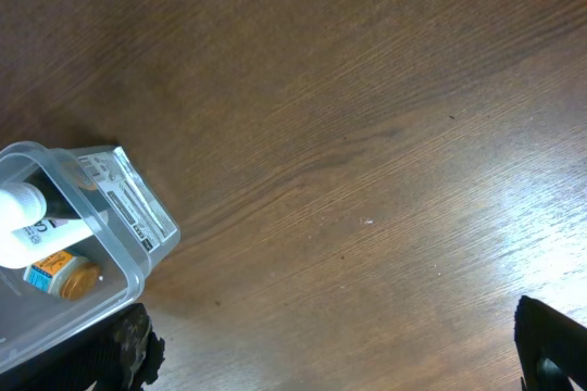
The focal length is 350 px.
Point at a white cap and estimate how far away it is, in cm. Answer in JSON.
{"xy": [11, 202], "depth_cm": 22.3}
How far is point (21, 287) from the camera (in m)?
0.377
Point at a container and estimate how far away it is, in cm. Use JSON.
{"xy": [25, 319], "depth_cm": 39.0}
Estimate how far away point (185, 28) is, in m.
0.298
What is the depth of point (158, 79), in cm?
31.1
